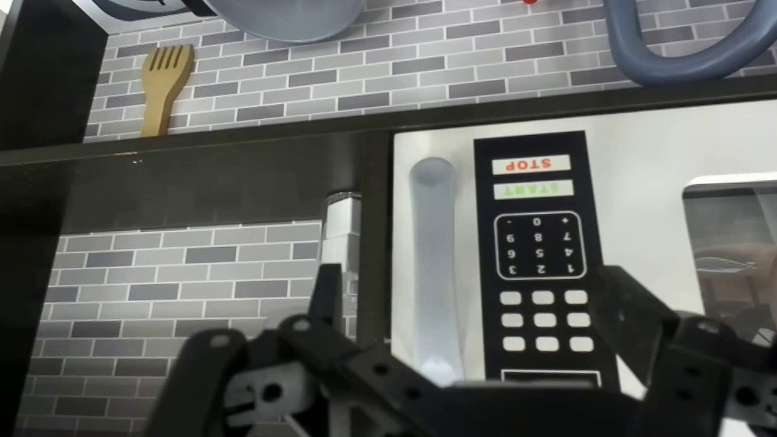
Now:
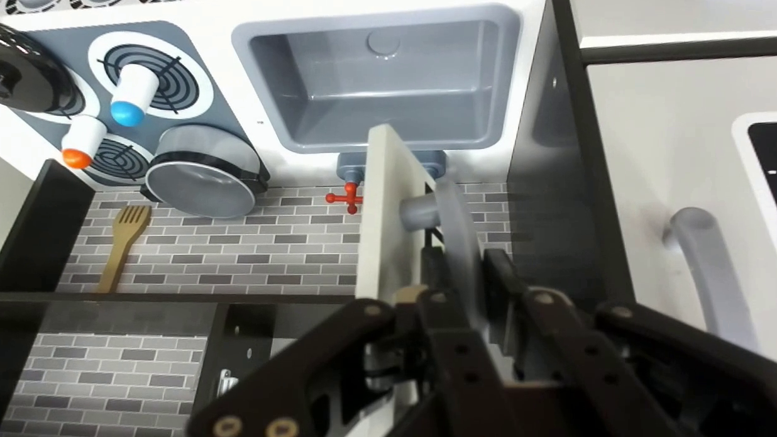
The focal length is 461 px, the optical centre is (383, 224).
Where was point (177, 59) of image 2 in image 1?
out of view
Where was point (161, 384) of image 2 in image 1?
[253, 294]
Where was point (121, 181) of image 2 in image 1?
[142, 8]
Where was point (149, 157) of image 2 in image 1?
out of view
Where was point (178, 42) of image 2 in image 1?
out of view
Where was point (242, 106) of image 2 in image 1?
out of view
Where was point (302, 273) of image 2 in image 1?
hidden
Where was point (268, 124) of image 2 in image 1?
out of view
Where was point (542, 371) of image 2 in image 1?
on the gripper
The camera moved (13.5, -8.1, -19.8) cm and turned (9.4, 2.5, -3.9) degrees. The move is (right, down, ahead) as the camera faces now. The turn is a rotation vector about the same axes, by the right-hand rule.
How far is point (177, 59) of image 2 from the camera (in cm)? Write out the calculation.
In image 1: out of view, so can't triangulate
Depth ≈ 45.5 cm
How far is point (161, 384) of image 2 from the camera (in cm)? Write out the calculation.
In image 1: (253, 294)
Lens distortion: small
With the camera's turn undone = (253, 294) rotated by (-9.4, -2.5, 3.9) degrees = (218, 365)
Parallax in x = 218 - 161 = 57 px
Pixels from centre = 218 - 383 = -165 px
Depth = (focal length × move right - pixels from centre × move ahead) / parallax = (461 × 13.5 - (-165) × (-19.8)) / 57 = (6223.5 - 3267) / 57 = 2956.5 / 57 = 51.9 cm
